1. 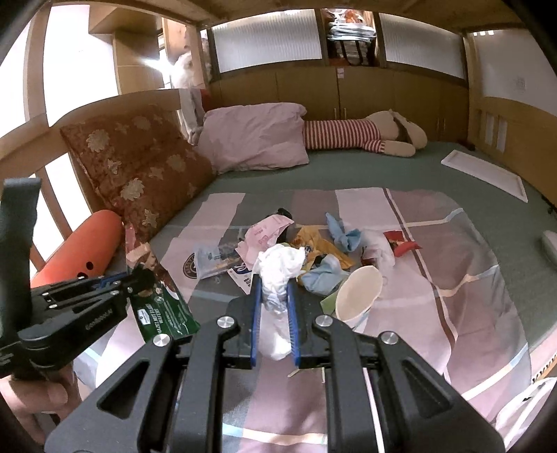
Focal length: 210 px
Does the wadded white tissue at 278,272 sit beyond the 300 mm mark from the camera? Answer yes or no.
no
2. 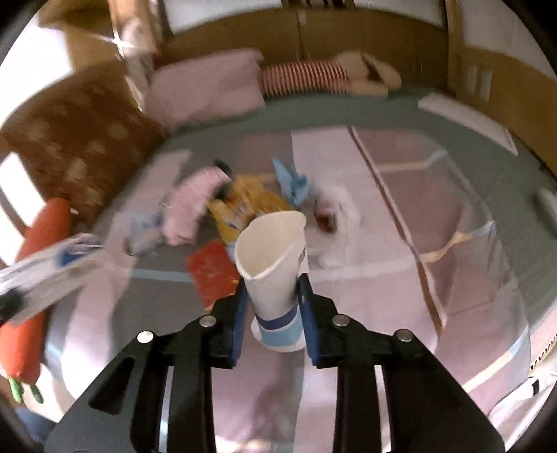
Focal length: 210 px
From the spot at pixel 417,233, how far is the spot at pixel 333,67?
865 mm
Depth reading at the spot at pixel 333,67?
732 mm
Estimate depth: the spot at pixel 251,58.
720 mm
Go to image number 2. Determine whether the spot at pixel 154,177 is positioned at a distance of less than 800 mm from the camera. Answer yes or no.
yes
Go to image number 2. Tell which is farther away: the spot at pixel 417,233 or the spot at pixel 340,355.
the spot at pixel 417,233
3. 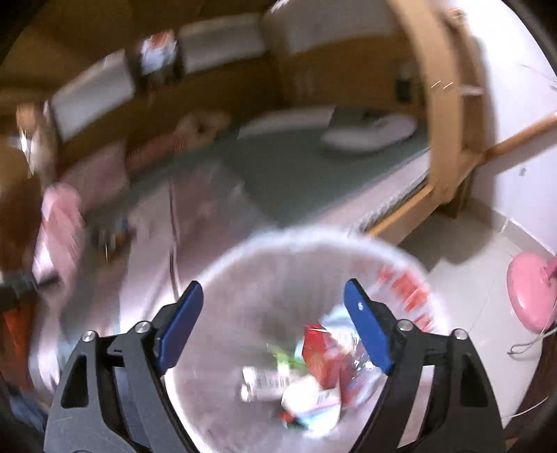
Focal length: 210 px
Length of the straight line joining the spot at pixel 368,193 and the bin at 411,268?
281 mm
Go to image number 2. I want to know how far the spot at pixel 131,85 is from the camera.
691 mm
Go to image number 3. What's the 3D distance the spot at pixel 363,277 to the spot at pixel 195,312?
208 mm
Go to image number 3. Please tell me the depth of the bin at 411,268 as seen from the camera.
191 mm
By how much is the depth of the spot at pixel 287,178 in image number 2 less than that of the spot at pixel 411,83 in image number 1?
588 mm
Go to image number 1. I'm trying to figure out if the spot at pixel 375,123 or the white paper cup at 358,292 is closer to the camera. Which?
the white paper cup at 358,292
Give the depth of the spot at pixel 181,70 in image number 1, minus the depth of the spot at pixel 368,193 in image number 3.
599 mm
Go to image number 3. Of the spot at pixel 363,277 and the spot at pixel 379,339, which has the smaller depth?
the spot at pixel 379,339
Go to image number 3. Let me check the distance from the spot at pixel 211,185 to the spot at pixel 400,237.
545 mm
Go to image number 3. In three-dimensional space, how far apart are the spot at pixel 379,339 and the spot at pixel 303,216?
349 mm
